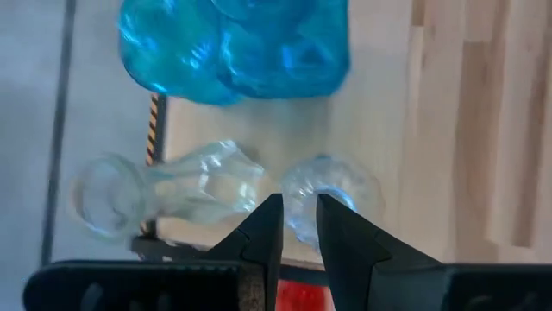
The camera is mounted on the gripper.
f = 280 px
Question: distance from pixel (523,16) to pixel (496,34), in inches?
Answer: The distance is about 1.2 inches.

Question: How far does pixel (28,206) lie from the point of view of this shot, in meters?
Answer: 1.520 meters from the camera.

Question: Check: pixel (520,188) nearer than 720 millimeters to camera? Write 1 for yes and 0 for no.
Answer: 1

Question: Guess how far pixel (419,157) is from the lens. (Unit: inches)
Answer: Maybe 13.1 inches.

